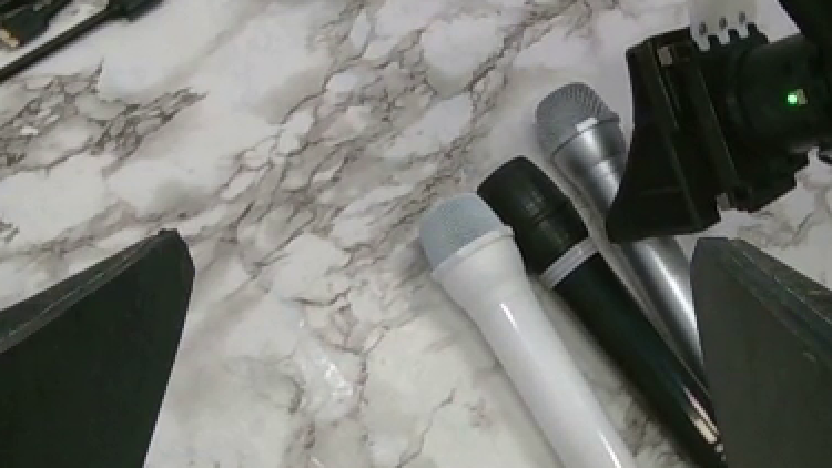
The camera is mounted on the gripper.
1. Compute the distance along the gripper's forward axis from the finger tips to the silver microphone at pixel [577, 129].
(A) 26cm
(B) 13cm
(A)
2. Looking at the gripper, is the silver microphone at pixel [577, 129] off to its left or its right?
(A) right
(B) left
(A)
